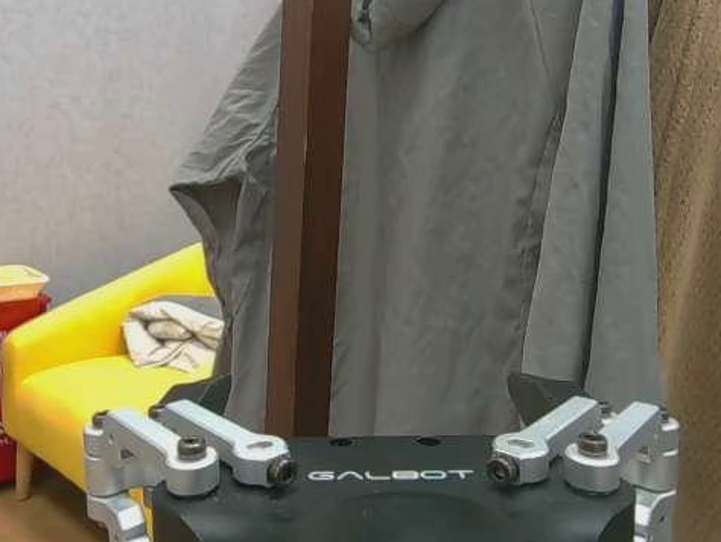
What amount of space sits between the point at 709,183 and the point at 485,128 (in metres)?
0.15

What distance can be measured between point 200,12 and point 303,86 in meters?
2.13

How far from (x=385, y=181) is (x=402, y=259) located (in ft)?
0.23

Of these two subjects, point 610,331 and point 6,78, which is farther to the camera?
point 6,78

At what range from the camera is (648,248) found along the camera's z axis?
0.36 meters

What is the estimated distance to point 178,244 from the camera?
2.35 m

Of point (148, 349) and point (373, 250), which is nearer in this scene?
point (373, 250)

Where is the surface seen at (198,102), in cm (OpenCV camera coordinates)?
(-64.6, -67.1, 233.4)

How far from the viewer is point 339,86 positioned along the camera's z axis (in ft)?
1.43

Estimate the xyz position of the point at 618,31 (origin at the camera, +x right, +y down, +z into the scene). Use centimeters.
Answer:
(15.6, -14.5, 35.9)

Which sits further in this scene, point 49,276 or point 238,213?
point 49,276

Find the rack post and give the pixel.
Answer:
(314, 149)

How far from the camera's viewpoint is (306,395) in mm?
460

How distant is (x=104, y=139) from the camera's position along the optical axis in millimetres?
2059

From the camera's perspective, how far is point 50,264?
6.490ft

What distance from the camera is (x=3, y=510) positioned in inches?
67.72

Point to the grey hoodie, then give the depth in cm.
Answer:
(490, 180), 43.5 cm

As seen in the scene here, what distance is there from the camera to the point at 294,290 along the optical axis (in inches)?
17.61

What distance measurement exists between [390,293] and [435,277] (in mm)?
46
